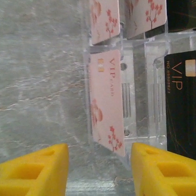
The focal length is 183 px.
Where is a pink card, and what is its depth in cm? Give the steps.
Location: (106, 107)
Edge pixels: (104, 51), (108, 148)
Size in pixels = √((108 - 104)² + (148 - 51)²) = 97 px
Real size ≈ 8.7 cm
Depth = focal length × real size / size in pixels = 183 × 8.7 / 97 = 16.4 cm
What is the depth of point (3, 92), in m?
0.185
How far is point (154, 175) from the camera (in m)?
0.060
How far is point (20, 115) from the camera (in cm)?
18.8
